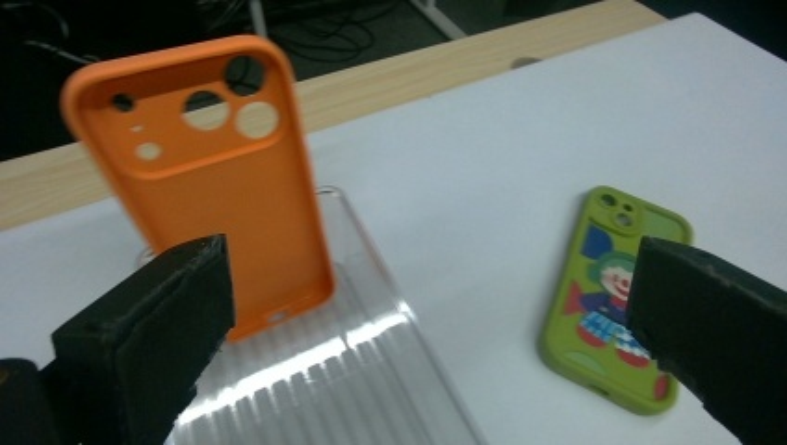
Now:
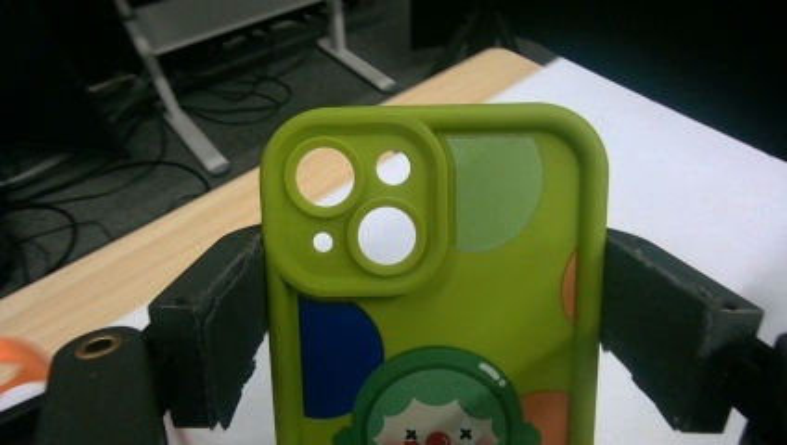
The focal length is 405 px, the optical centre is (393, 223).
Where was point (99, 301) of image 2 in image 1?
hidden
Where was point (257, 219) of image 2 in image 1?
[374, 102]
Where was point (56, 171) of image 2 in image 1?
hidden
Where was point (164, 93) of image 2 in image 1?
[256, 18]
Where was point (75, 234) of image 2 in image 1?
hidden
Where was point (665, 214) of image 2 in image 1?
out of view
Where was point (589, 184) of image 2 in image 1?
moved
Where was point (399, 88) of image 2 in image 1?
hidden
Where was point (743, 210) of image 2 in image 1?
out of view
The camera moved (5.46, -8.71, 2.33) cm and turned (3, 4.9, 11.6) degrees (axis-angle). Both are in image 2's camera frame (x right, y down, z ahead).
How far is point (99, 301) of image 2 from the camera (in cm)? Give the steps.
Match in image 1: hidden, so can't triangulate
Depth ≈ 32.7 cm
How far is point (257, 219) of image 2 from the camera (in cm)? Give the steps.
Match in image 1: (374, 102)
Lens distortion: small
Corrected for the turn = (374, 102) rotated by (-3, -4.9, -11.6) degrees = (318, 133)
Parallax in y = 133 − 219 = -86 px
Pixels from centre = 133 − 223 = -90 px
Depth = (focal length × move down − pixels from centre × move ahead) ÷ parallax = (405 × (-8.71) − (-90) × 2.33) ÷ (-86) = (-3527.55 − (-209.7)) ÷ (-86) = -3317.85 ÷ (-86) = 38.6 cm
